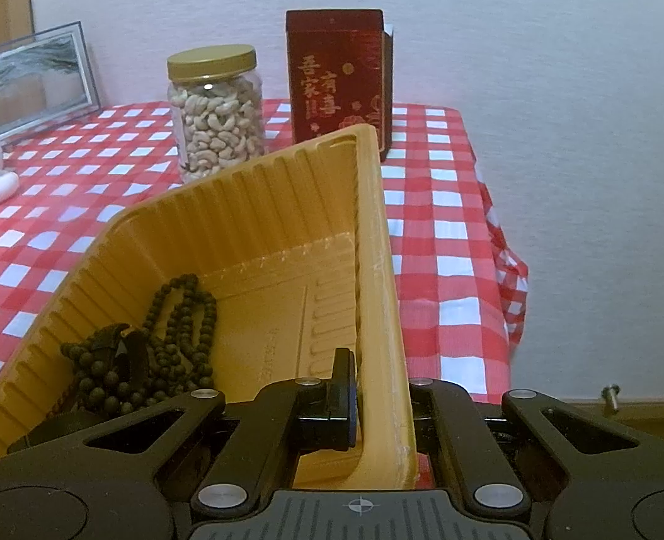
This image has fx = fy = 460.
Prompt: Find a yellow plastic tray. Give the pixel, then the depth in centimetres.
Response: <248, 226>, 29.7 centimeters

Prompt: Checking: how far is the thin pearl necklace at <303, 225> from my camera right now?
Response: No thin pearl necklace in view, so I can't say.

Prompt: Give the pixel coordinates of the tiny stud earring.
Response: No tiny stud earring in view, so I can't say.

